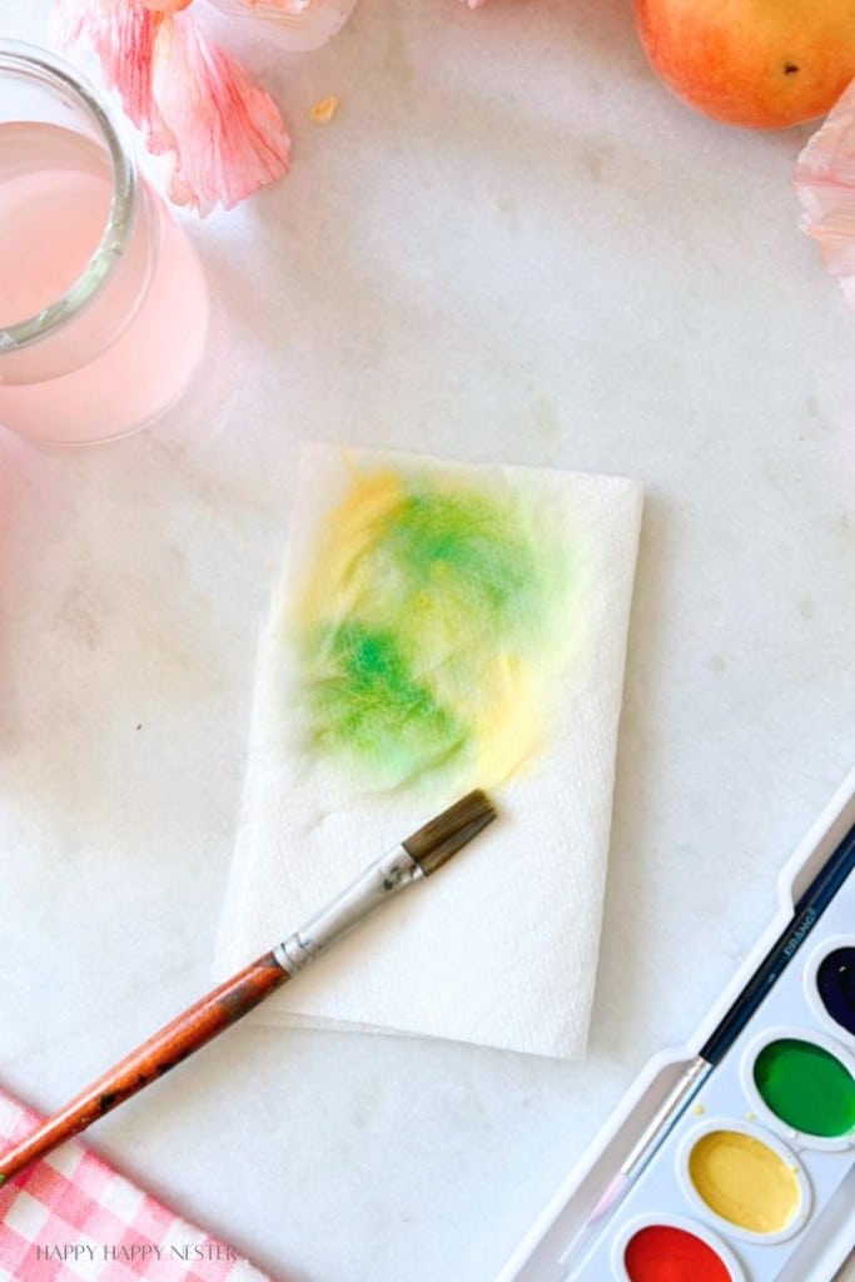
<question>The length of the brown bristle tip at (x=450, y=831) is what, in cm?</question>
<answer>Probably 2.8 centimeters.</answer>
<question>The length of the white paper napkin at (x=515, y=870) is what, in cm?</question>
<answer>I'd say 16.8 centimeters.</answer>
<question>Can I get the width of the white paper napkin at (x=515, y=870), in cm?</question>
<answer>That'd be about 10.8 centimeters.</answer>
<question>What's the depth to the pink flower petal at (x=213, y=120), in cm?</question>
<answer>It's 57.8 centimeters away.</answer>
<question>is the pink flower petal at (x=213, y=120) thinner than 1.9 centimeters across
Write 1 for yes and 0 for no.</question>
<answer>0</answer>
